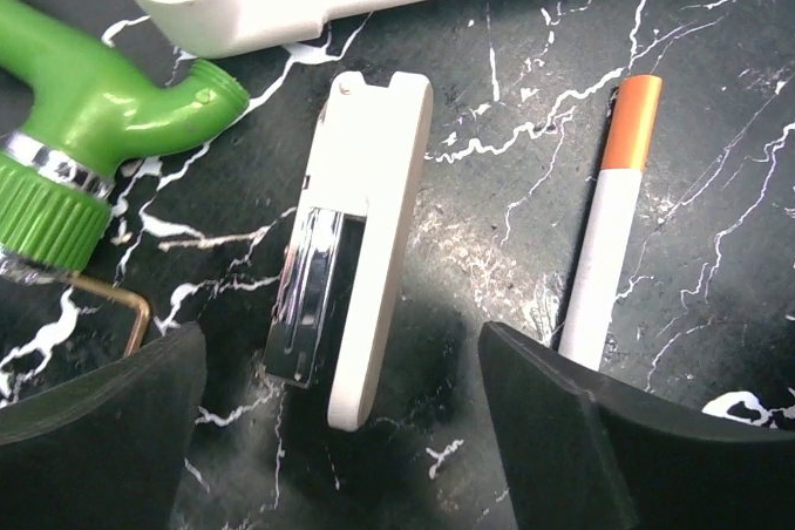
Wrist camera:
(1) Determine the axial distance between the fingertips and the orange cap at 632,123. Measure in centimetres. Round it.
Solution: Close to 5 centimetres.
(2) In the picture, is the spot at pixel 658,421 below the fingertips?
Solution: Yes.
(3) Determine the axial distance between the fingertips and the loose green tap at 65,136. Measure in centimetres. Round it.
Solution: Close to 4 centimetres.
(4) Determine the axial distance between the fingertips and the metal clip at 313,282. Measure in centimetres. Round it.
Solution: Close to 1 centimetre.
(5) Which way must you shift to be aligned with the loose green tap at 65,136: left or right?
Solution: It's left for the loose green tap at 65,136.
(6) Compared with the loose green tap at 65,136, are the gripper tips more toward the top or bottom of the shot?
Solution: The gripper tips are closer to the bottom edge than the loose green tap at 65,136.
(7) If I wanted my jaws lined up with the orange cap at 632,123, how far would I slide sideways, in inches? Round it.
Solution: Maybe 4 inches to the right.
